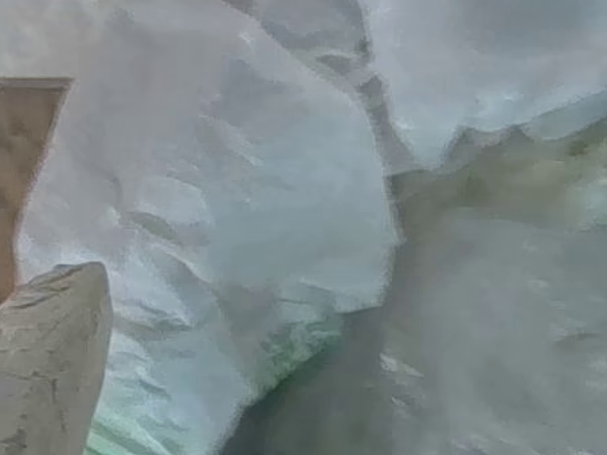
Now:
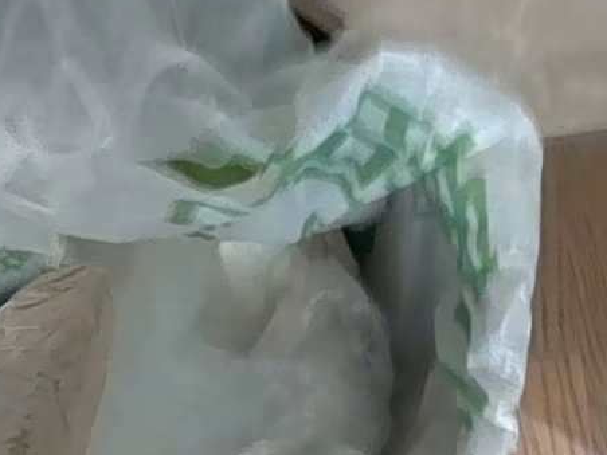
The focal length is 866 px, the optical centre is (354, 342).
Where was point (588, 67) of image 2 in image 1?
out of view
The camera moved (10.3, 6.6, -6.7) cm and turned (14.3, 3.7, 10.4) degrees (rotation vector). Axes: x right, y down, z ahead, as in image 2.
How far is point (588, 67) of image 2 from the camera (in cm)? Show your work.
Same point in image 1: out of view, so can't triangulate
Estimated depth ≈ 52.2 cm
